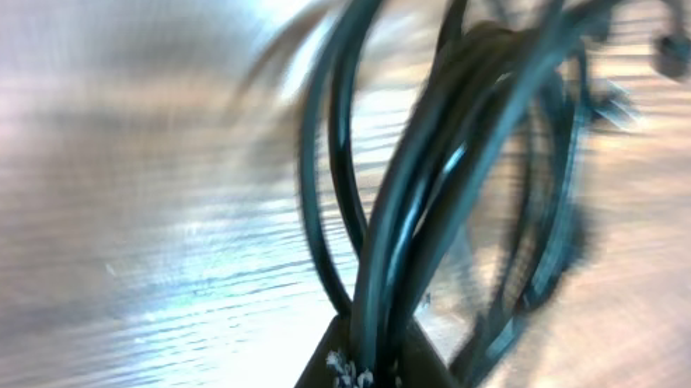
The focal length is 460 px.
**Question:** Is the spot at pixel [150, 248] out past 33 centimetres from the camera? Format: JSON
**Answer:** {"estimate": false}

**Question:** How far does the camera sit from the spot at pixel [527, 163] (centimetres)? Format: JSON
**Answer:** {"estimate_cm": 19.3}

**Question:** How far off is the spot at pixel [680, 343] from the spot at pixel [150, 248] (centimetres)? Format: JSON
**Answer:** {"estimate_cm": 28.7}

